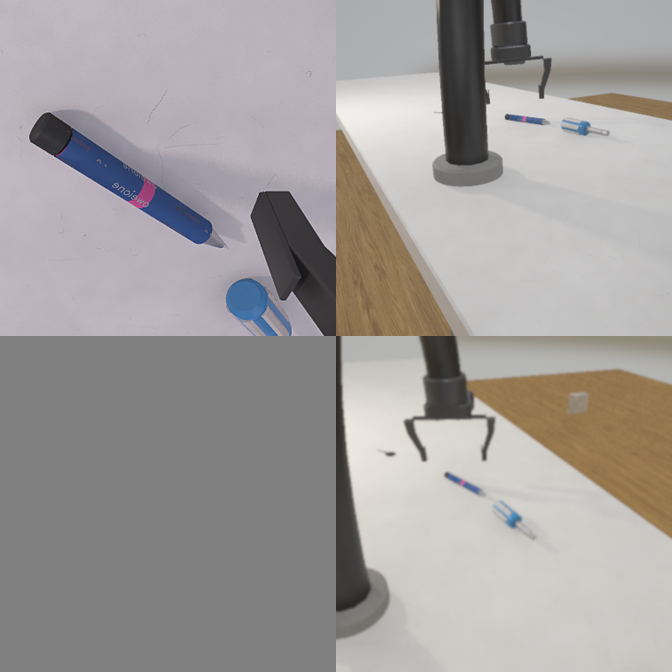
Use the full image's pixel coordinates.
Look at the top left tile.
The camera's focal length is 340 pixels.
(1) What distance separates the screwdriver at <261, 315> from the camera?
Solution: 198mm
(2) Report the point-to-point distance between the marker at <121, 179> and the screwdriver at <261, 315>.
Solution: 121mm
(3) Of the marker at <121, 179> and the surface at <190, 282>, which one is farther from the camera?
Solution: The surface at <190, 282>
(4) How far does the surface at <251, 238> lie from the point of view of this shot?
Solution: 192mm
